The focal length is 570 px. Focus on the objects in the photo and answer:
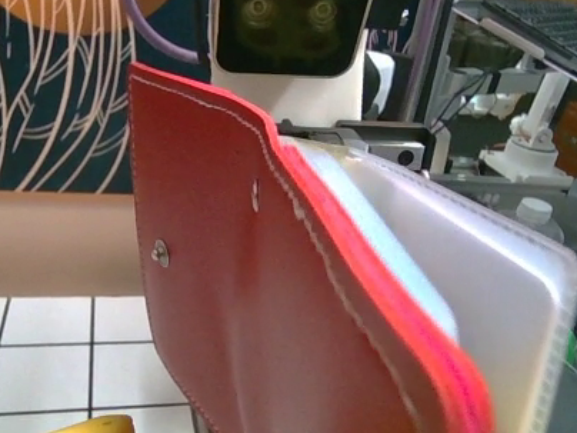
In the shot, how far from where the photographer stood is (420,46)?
0.710 metres

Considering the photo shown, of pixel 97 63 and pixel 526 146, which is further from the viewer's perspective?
pixel 526 146

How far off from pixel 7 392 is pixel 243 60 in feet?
1.641

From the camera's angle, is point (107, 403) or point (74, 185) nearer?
point (107, 403)

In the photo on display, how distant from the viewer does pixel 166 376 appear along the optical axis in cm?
59.5

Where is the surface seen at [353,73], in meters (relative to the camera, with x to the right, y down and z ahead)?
(0.021, -0.048, 0.193)

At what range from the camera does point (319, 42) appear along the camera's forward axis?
6.67 inches

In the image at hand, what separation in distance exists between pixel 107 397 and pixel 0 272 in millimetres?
280

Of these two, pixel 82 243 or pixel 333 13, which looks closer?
pixel 333 13

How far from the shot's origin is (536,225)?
2.531 feet

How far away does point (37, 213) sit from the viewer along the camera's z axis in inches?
27.46

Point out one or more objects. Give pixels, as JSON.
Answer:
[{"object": "card holder", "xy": [279, 365]}]

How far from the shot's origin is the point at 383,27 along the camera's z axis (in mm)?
177

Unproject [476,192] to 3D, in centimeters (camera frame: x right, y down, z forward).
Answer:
(41.3, -5.3, 128.5)

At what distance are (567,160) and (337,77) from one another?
394.1cm

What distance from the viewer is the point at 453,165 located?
1352 mm

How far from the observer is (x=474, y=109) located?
1.235m

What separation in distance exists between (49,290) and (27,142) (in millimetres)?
212
